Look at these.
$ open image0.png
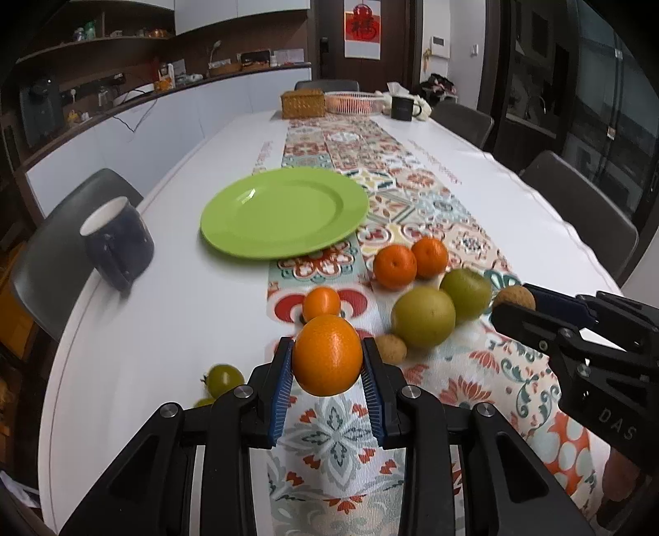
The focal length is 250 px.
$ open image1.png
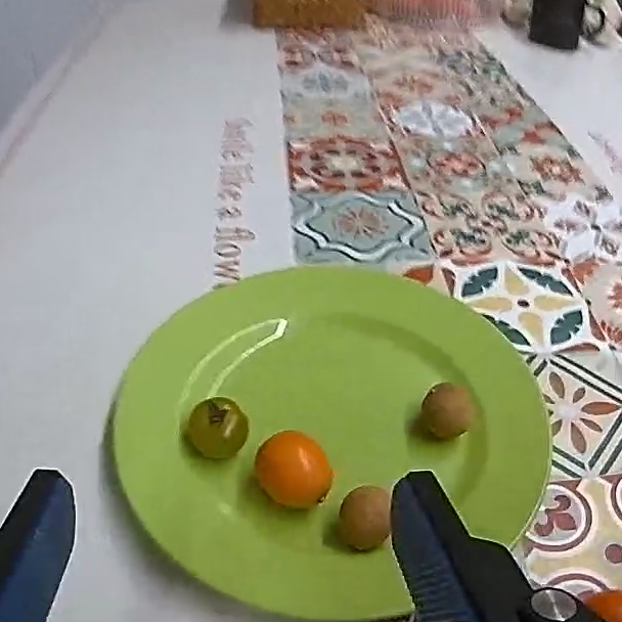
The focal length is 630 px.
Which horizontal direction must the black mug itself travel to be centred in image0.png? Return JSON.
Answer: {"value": "right"}
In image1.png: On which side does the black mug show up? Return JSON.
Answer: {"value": "right"}
